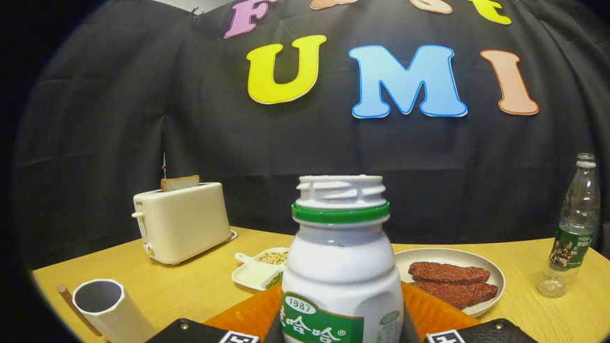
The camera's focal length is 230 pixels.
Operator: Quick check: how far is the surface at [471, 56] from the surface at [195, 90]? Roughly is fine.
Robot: 1162 mm
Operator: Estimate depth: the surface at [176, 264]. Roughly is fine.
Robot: 405 mm
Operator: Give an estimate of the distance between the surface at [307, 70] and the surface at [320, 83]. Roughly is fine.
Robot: 83 mm
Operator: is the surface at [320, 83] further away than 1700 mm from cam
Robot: no
